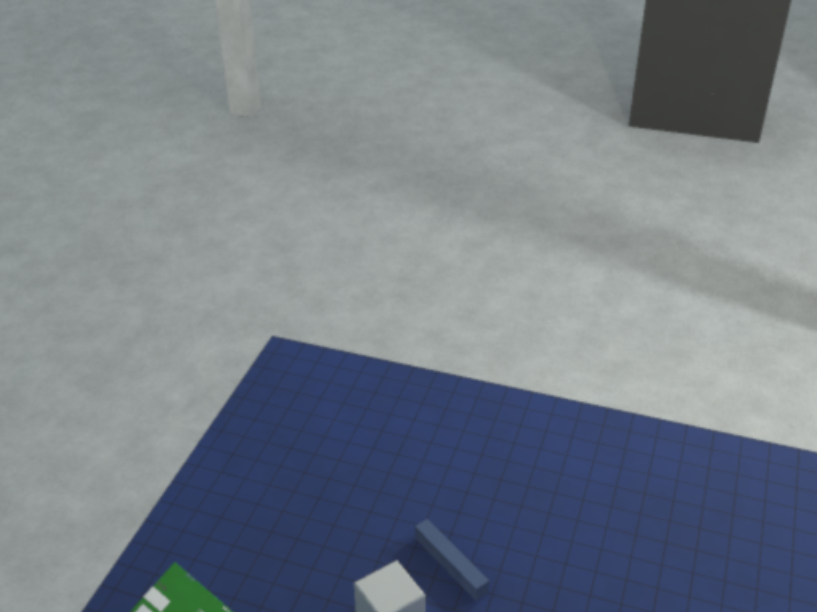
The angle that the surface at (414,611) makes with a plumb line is 1°.
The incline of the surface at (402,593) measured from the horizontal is 0°.
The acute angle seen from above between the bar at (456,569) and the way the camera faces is 37°.
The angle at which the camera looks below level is 37°.
